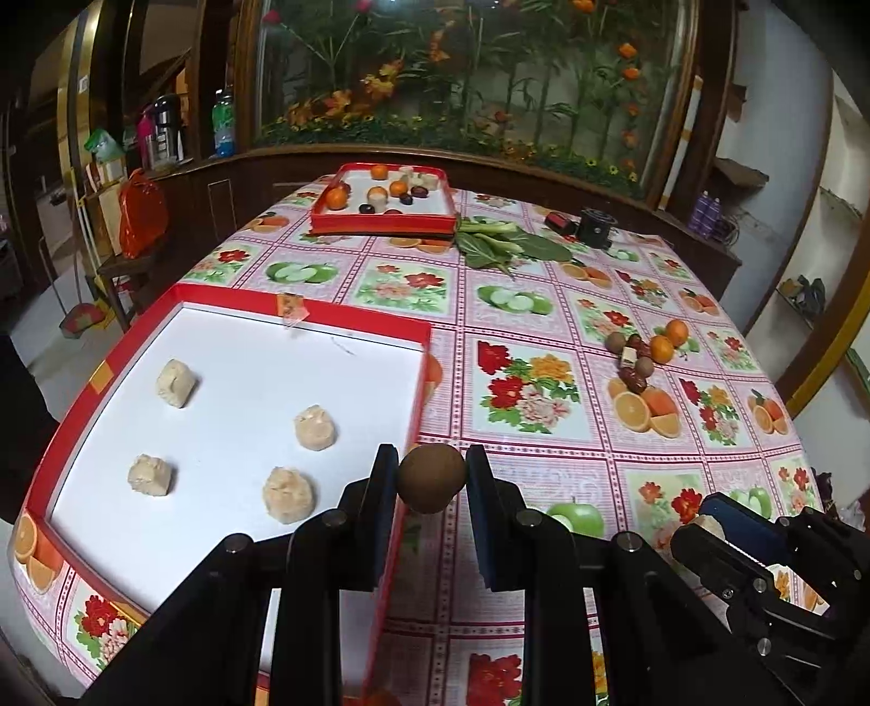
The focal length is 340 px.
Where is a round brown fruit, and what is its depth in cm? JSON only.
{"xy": [430, 476], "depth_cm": 10.7}
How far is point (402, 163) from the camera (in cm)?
109.8
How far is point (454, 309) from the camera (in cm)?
33.0
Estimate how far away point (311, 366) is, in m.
0.248
